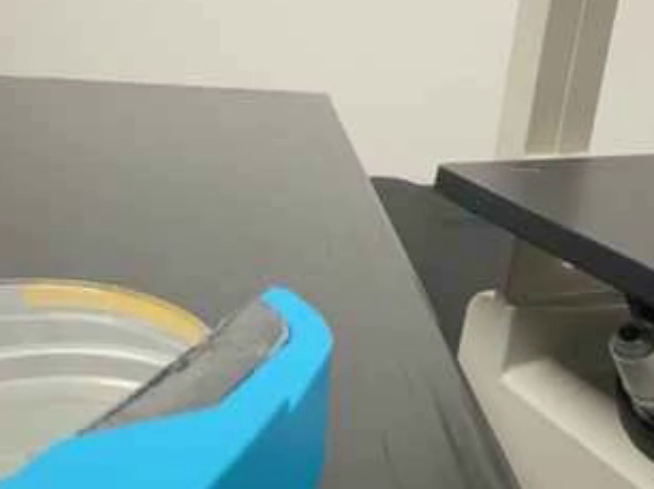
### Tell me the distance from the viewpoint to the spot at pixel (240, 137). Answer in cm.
49.1 cm.

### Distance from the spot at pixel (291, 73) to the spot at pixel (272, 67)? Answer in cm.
2.3 cm.

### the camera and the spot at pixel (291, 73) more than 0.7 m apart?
Yes.

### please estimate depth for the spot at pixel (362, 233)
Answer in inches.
14.1 in.

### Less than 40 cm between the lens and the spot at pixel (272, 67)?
No.

